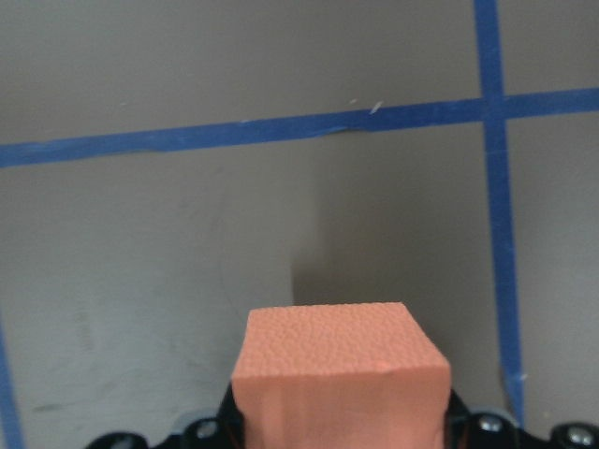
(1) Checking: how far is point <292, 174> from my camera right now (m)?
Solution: Close to 0.188 m.
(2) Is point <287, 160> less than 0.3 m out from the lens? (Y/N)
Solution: Y.
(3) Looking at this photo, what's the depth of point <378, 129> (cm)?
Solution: Maybe 18.5 cm.
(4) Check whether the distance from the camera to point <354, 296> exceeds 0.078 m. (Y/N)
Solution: Y.
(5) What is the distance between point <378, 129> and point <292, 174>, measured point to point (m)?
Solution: Roughly 0.041 m in a straight line.
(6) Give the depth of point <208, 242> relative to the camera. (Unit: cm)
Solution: Around 19.2 cm.
